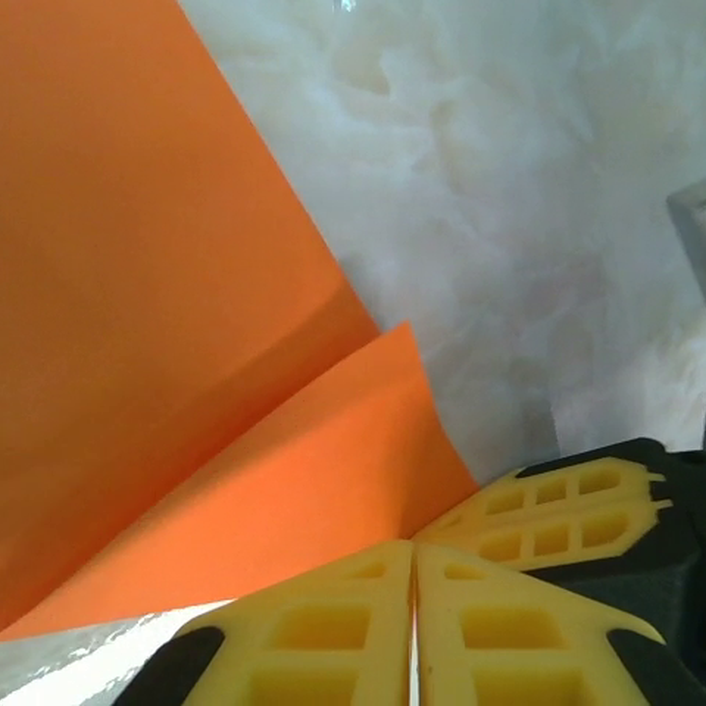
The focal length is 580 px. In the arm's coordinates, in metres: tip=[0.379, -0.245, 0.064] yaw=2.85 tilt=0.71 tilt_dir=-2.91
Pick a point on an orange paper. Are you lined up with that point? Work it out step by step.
Orange paper: pixel (150, 294)
Going straight down, the gripper lands at: (297, 491)
Error right in the image ≈ -0.028 m
Error up in the image ≈ 0.044 m
Image right, in the arm's axes = (cos(yaw), sin(yaw)) = (cos(2.85), sin(2.85)) = (-0.958, 0.287)
Image up, in the arm's axes = (-sin(yaw), cos(yaw)) = (-0.287, -0.958)
Move = error right × image right + error up × image up = -0.028 × (-0.958, 0.287) + 0.044 × (-0.287, -0.958) = (0.014, -0.050) m
Goal = tip + move = (0.379, -0.245) + (0.014, -0.050) = (0.393, -0.295) m
Distance to move = √(0.014² + (-0.050)²) = 0.052 m
Lined up (within 0.02 m)? 0.052 ≥ 0.02, so no
